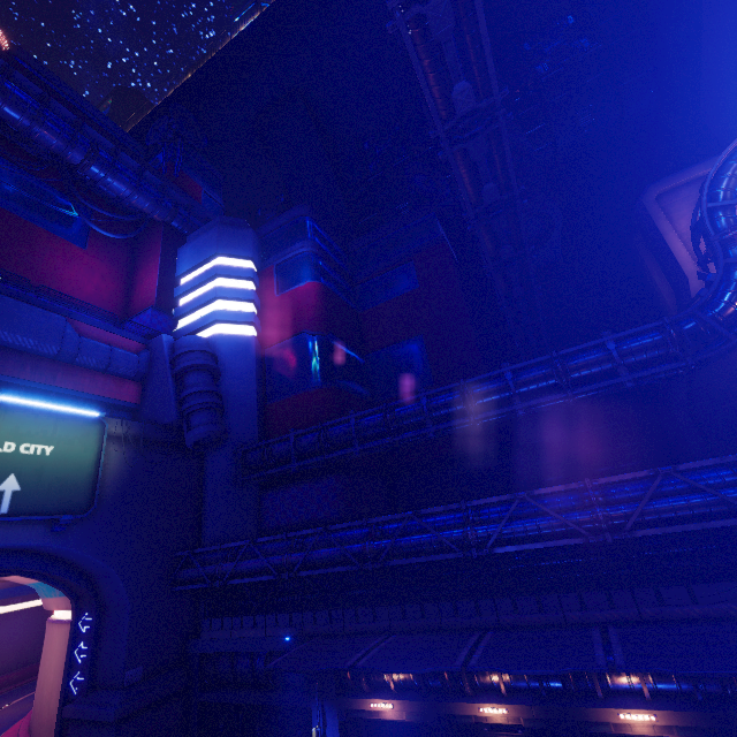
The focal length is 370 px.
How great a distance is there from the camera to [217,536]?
25.5 m

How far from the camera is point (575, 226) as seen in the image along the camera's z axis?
165 feet

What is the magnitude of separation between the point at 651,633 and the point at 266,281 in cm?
3496

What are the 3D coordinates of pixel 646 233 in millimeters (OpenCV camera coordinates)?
(19598, -9535, 25969)

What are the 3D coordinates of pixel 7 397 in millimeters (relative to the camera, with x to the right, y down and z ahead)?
(-17420, 1417, 17781)

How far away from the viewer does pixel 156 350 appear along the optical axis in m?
28.1

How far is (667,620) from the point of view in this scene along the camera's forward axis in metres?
13.1

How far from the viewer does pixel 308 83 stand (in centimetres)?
5431

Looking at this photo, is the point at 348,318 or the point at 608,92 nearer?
the point at 348,318

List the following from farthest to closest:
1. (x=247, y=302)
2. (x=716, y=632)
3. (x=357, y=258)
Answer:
(x=357, y=258), (x=247, y=302), (x=716, y=632)

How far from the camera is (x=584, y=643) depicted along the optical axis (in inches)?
478

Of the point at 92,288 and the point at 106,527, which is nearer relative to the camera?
the point at 106,527

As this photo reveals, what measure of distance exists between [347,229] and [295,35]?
25836 mm

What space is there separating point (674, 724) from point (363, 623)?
11976 mm

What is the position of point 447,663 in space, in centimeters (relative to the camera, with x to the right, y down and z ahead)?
(266, 998, 1245)

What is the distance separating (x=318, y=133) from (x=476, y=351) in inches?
1800

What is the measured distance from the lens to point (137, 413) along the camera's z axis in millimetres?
26750

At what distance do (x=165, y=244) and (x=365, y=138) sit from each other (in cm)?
4164

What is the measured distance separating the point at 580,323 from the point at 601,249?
14870mm

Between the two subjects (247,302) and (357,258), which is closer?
(247,302)

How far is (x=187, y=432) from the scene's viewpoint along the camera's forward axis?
2419 cm

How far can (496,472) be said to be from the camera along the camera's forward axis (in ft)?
90.5

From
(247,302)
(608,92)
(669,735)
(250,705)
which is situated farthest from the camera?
(608,92)
